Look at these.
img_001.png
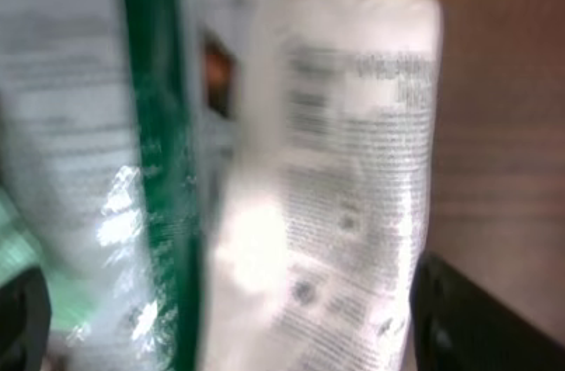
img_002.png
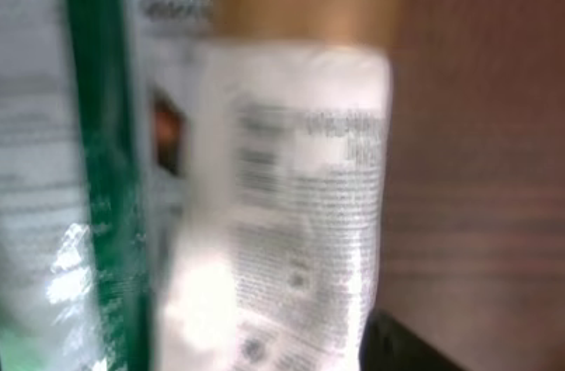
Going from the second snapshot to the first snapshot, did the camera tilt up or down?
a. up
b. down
b
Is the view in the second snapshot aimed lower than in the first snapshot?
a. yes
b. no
b
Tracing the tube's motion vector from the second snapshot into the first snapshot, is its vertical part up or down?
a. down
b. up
b
